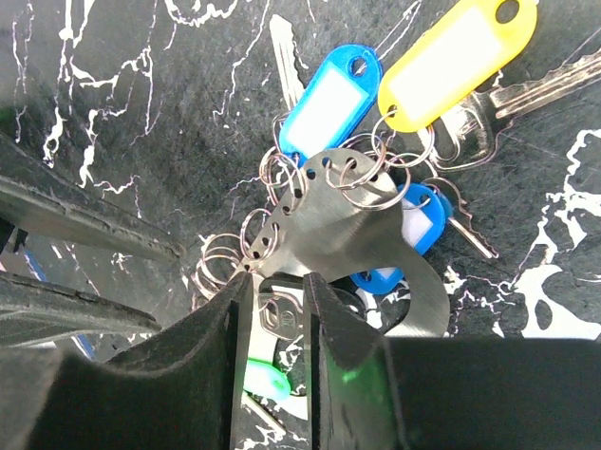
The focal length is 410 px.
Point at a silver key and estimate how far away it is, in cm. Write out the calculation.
Position in the image: (445, 189)
Opposite edges: (435, 178), (487, 258)
Size in pixels = sqrt((487 - 435)^2 + (258 - 178)^2) = 95 px
Physical size ≈ 3.0 cm
Depth = focal length * physical size / size in pixels = 410 * 3.0 / 95 = 12.9 cm
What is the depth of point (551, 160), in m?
0.112
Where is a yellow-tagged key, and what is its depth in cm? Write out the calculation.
Position in the image: (473, 42)
Opposite edges: (432, 26), (479, 84)
Size in pixels = sqrt((479 - 432)^2 + (84 - 26)^2) = 75 px
Physical size ≈ 2.2 cm
Depth = focal length * physical size / size in pixels = 410 * 2.2 / 75 = 12.0 cm
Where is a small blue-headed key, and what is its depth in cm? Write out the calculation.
Position in the image: (336, 102)
Opposite edges: (294, 158), (372, 49)
Size in pixels = sqrt((372 - 294)^2 + (158 - 49)^2) = 134 px
Physical size ≈ 4.6 cm
Depth = focal length * physical size / size in pixels = 410 * 4.6 / 134 = 14.1 cm
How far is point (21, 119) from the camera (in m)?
0.280
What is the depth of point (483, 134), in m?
0.118
